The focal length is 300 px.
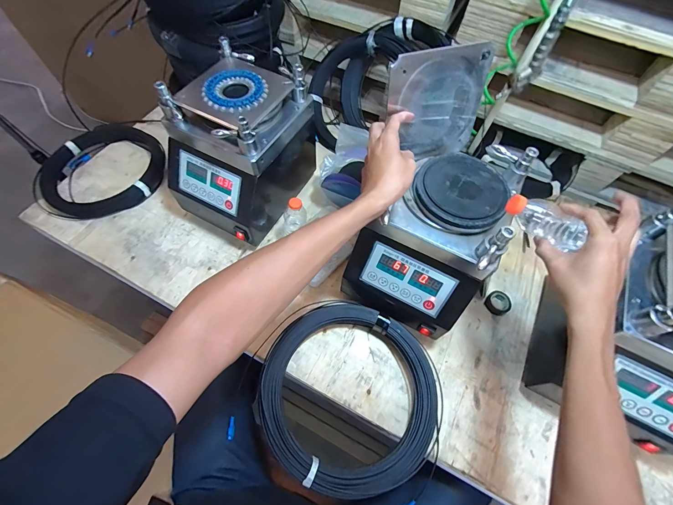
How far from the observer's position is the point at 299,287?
0.344 meters

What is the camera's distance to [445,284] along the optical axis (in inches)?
19.97

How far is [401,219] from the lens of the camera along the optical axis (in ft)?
1.593

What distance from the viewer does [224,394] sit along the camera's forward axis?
0.553 metres

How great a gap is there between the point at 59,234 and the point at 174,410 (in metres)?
0.719

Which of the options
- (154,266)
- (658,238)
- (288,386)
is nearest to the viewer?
(658,238)

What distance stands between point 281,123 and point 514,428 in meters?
0.733

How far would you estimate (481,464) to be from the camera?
52.3cm

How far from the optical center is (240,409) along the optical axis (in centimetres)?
56.2

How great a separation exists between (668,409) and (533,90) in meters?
0.850

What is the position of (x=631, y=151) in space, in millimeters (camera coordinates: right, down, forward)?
(757, -259, 765)

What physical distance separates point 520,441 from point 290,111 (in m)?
0.766

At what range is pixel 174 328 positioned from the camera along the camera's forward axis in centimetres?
26.3

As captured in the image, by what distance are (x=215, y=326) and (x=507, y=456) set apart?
1.881 ft

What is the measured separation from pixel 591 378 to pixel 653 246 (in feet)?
1.063

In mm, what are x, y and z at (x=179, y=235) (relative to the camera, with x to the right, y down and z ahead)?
(-380, -41, 724)

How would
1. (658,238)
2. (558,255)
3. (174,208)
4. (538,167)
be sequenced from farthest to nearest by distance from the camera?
(538,167) → (174,208) → (658,238) → (558,255)

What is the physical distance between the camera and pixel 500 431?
552 millimetres

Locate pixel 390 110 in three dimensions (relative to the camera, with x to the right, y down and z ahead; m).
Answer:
(0.083, -0.218, 0.460)

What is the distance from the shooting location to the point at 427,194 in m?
0.471

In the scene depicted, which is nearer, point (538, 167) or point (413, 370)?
point (413, 370)

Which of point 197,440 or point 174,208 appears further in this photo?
point 174,208
